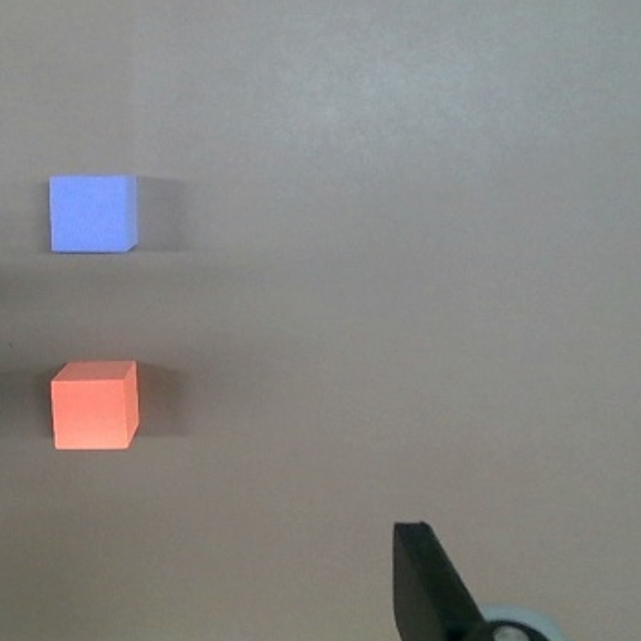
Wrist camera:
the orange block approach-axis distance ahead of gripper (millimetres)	419
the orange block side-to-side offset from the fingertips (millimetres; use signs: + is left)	99
